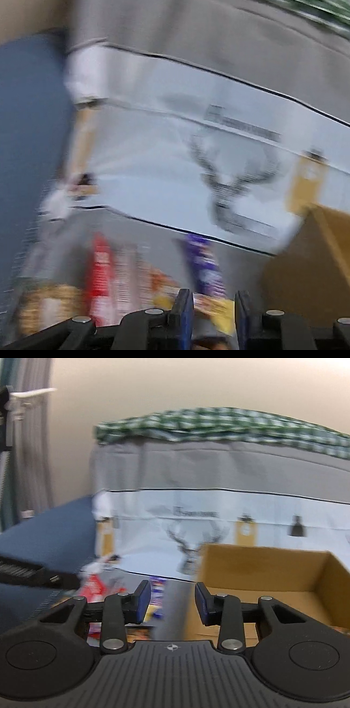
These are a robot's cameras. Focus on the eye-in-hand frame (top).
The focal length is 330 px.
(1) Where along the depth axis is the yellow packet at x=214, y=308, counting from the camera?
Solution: The depth is 30.6 cm.
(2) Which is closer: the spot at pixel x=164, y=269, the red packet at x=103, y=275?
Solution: The red packet at x=103, y=275 is nearer.
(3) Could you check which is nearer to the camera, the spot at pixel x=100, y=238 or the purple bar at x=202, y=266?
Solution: That would be the spot at pixel x=100, y=238.
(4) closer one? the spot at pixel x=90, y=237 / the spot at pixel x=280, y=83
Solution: Should be the spot at pixel x=90, y=237.
